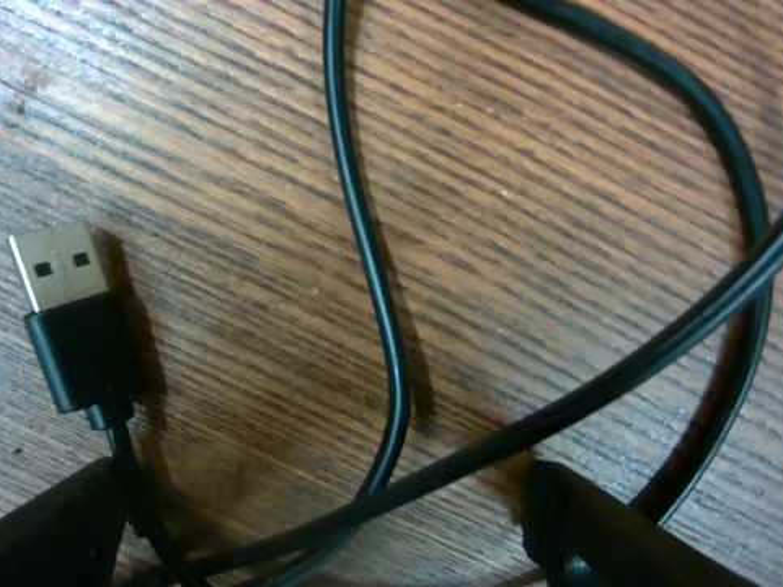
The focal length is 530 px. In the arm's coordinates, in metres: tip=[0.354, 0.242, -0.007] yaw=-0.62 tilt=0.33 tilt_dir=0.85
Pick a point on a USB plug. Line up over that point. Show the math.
USB plug: pixel (79, 328)
Where the gripper would land: (330, 478)
Offset right in the image ≈ -0.043 m
Offset up in the image ≈ 0.029 m
Image right, in the arm's axes = (cos(yaw), sin(yaw)) = (cos(-0.62), sin(-0.62)) = (0.814, -0.581)
Image up, in the arm's axes = (-sin(yaw), cos(yaw)) = (0.581, 0.814)
Move = offset right · image right + offset up · image up = -0.043 · (0.814, -0.581) + 0.029 · (0.581, 0.814) = (-0.018, 0.049) m
New position = tip + move = (0.354, 0.242) + (-0.018, 0.049) = (0.336, 0.291) m
Distance to move = √((-0.018)² + 0.049²) = 0.052 m
Lined up before the move (within 0.02 m)? 0.052 ≥ 0.02, so no
